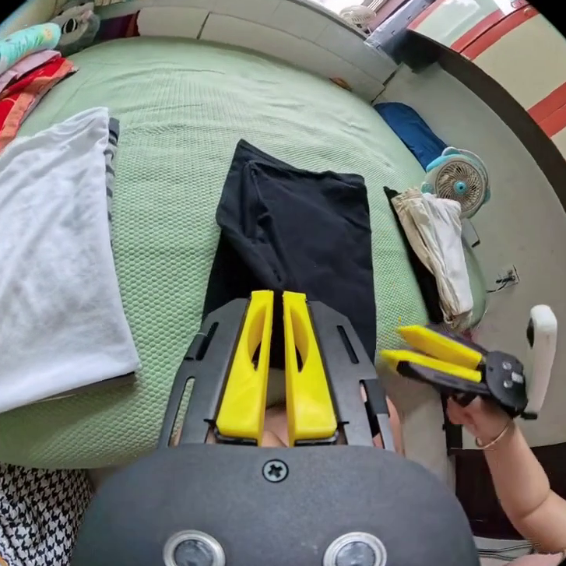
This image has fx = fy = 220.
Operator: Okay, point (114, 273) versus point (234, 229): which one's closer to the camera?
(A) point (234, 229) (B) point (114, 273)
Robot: B
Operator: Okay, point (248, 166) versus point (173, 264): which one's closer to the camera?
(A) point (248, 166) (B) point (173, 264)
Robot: B
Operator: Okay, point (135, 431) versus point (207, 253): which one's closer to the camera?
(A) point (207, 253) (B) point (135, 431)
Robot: B
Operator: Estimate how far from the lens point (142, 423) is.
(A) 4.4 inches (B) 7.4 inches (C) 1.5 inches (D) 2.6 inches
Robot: B
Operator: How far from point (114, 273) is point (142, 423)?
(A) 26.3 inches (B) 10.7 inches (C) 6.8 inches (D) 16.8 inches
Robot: C
